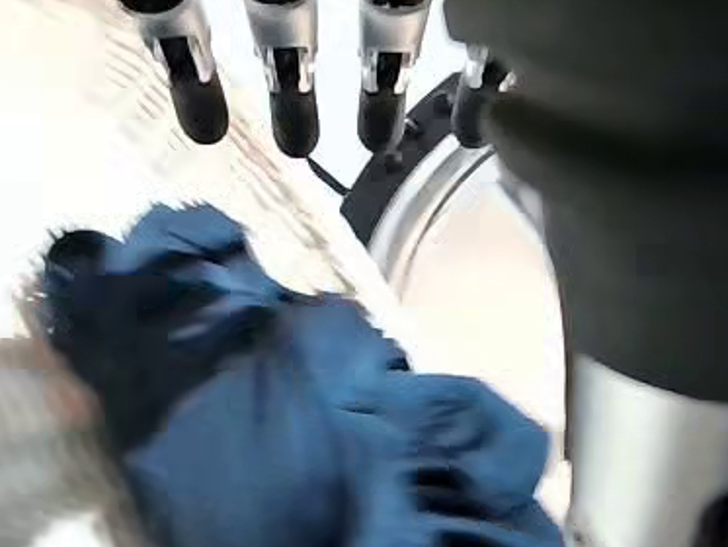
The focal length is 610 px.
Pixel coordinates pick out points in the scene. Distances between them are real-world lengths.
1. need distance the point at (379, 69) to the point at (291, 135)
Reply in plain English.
The distance is about 3.2 centimeters.
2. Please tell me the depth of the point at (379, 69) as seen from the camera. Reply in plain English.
It's about 16.2 centimeters away.
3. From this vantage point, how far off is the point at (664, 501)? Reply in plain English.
It's about 7.2 centimeters away.
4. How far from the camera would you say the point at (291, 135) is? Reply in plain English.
I'd say 17.7 centimeters.
